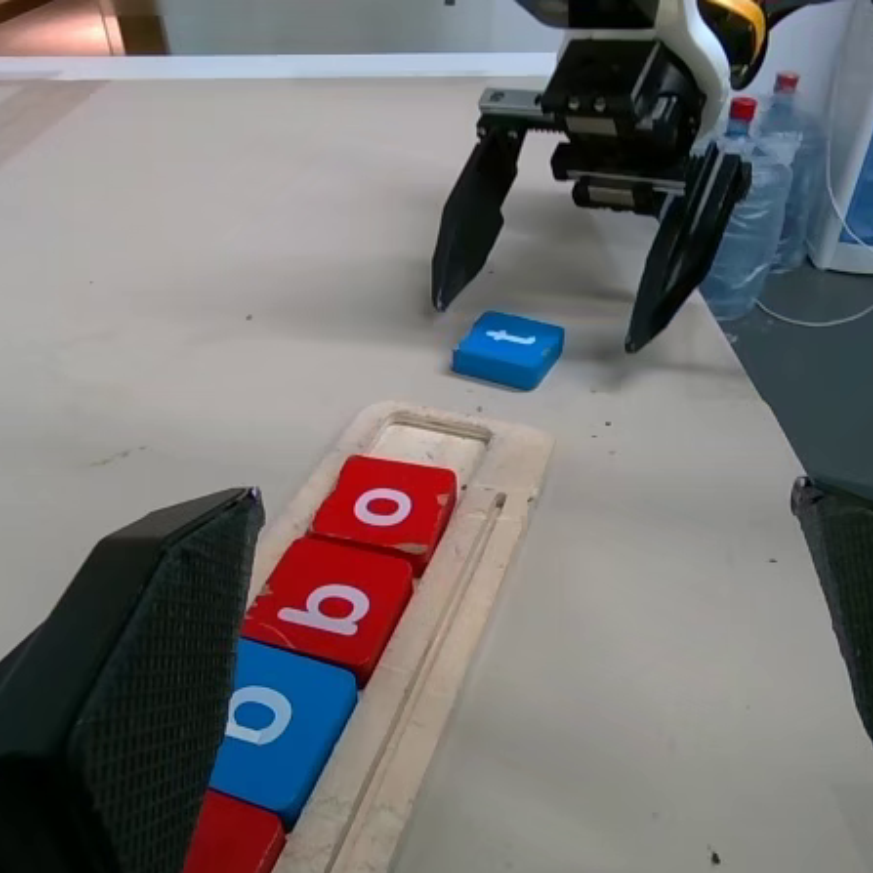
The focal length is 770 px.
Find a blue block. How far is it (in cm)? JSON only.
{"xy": [293, 702], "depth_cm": 13.9}
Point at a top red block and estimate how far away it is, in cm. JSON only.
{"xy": [389, 506], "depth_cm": 18.3}
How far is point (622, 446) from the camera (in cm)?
21.8
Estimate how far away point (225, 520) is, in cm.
8.8
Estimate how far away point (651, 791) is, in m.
0.136
